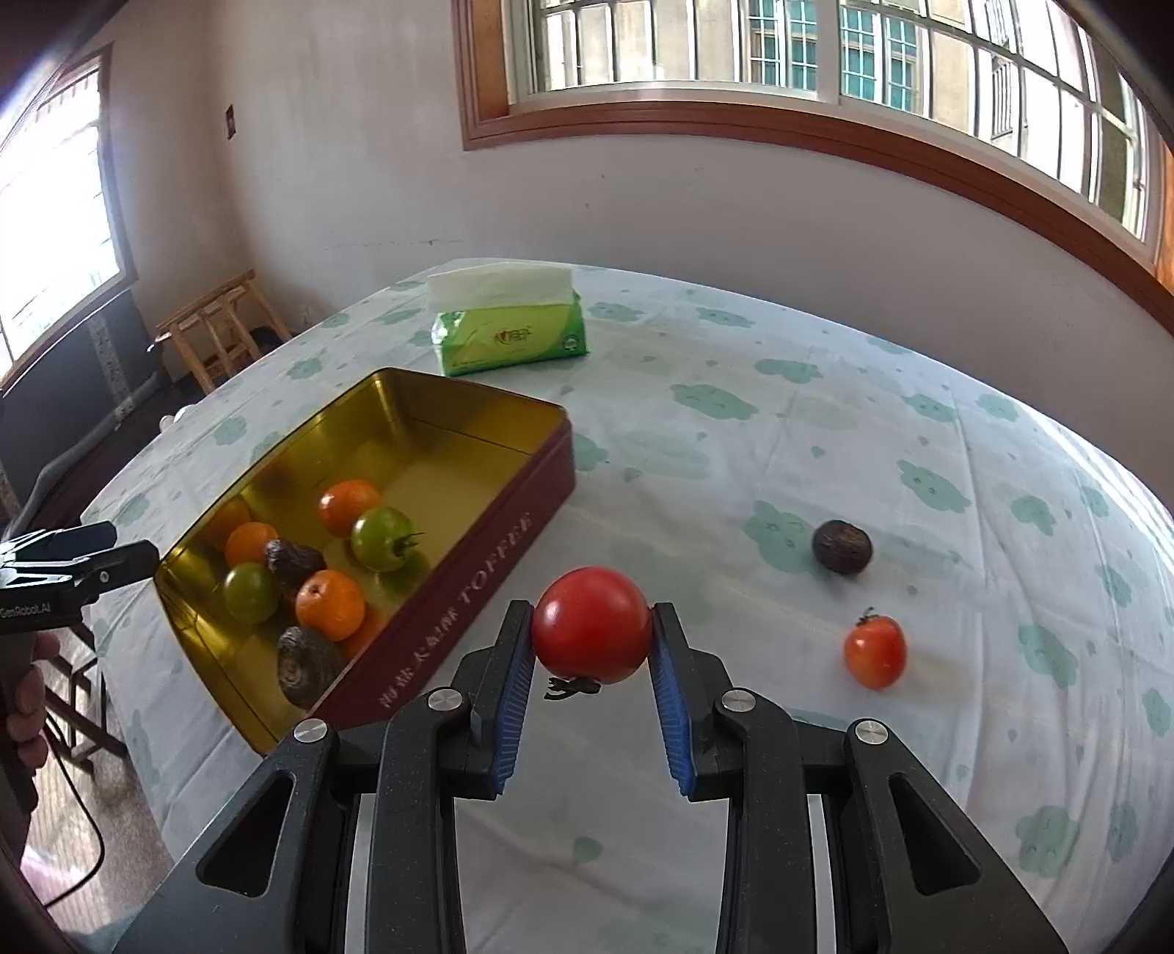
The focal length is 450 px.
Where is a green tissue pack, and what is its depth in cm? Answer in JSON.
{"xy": [503, 312], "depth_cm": 36.5}
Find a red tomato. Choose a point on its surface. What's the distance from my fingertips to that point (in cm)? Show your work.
Where the fingertips would meet: at (591, 621), depth ≈ 12.9 cm
Red tomato: at (593, 621), depth ≈ 10.2 cm
Ahead = object depth - fingertip depth = 10.2 - 12.9 = -2.7 cm
Right of the fingertips ≈ 0.0 cm
Down from the fingertips ≈ -0.8 cm
Straight-line distance = √(ahead² + right² + down²) = √((-2.7)² + 0.0² + (-0.8)²) = 2.8 cm
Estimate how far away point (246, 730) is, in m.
0.130
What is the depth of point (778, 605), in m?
0.214
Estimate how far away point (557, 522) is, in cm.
26.3
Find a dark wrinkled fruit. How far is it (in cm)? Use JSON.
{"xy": [841, 544], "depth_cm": 21.3}
